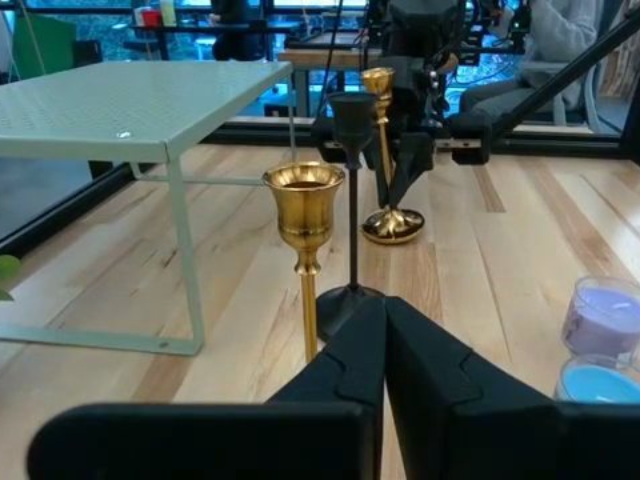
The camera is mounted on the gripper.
- Measure the gap from the fingertips to the black stemmed holder seen at (352,104). In cm, please. Round it.
= 19
- In the wrist view, how should the gripper be shifted to sit in line with the gold holder seen at (303,182)? In cm, please. Round it. Positive means right and down.
= -3, -2
- Robot, is the purple candle holder seen at (614,308) under 60 cm from your finger tips? Yes or no?
= yes
- How far to go forward till I'm level with the gold holder seen at (303,182)? In cm, please. Round it.
= 9
